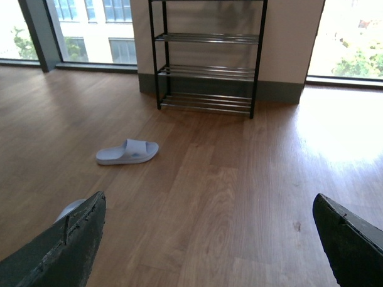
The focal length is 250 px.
(1) I need to know: is the point at (16,171) over 500 millimeters from the camera?
Solution: yes
(2) Depth estimate for the point at (187,256), please. Answer in a sentence.
Solution: From where the picture was taken, the point at (187,256) is about 633 millimeters away.
(3) Which lies at the greater depth: the point at (129,228) or the point at (60,153)? Answer in a sentence.
Solution: Looking at the point at (129,228) and the point at (60,153), the one further back is the point at (60,153).
(4) Verify: the point at (39,144) has smaller depth from the camera than the point at (215,227).
Solution: no
(5) What distance separates the point at (187,256) from the point at (60,153)? Answer in a sentence.
Solution: The distance separating the point at (187,256) and the point at (60,153) is roughly 692 millimeters.
